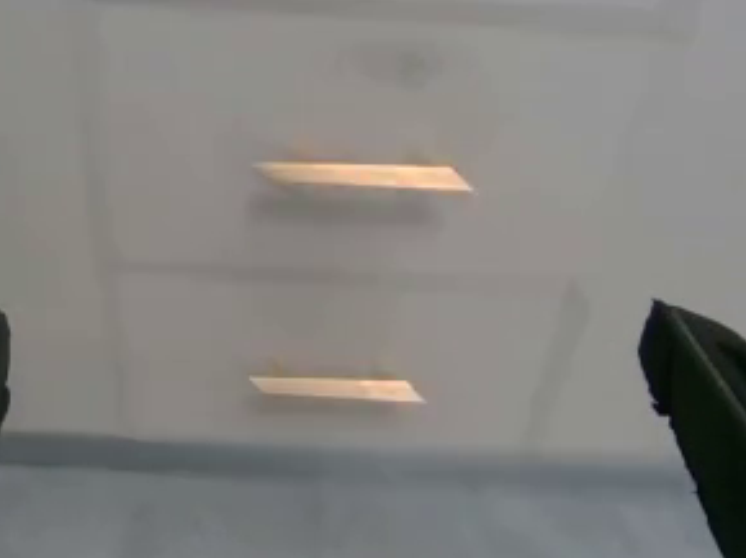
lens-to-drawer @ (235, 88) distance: 0.615 m.
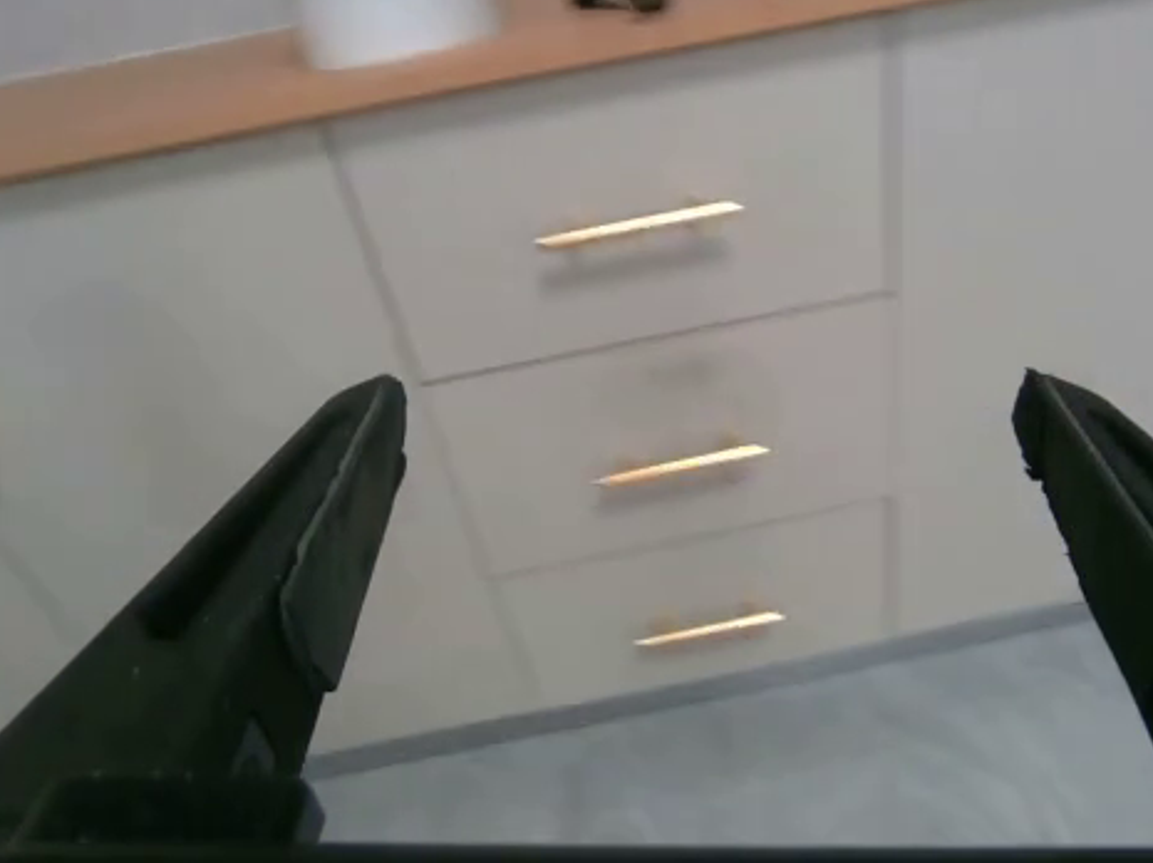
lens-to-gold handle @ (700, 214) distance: 0.611 m.
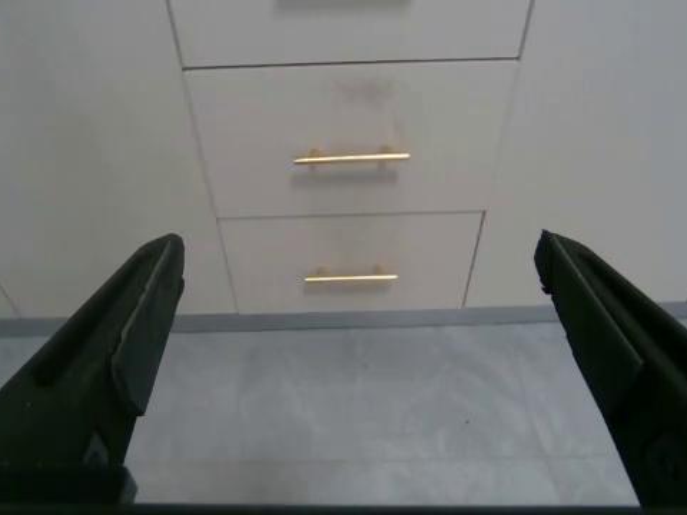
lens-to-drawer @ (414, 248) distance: 0.774 m.
